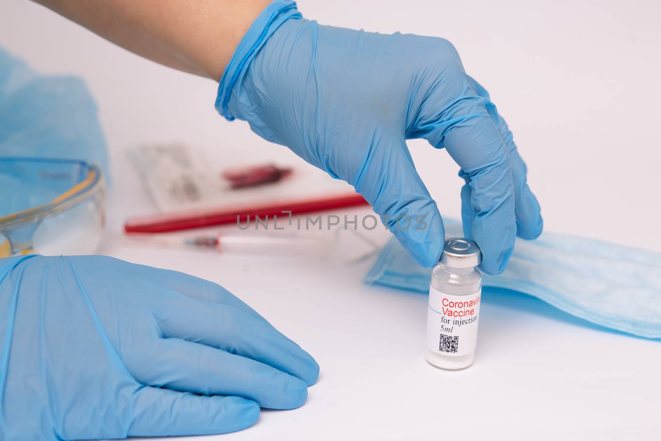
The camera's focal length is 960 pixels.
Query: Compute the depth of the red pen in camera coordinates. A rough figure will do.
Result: about 389 millimeters
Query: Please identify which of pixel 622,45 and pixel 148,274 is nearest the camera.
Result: pixel 148,274
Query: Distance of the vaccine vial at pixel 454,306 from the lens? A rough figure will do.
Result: about 286 millimeters
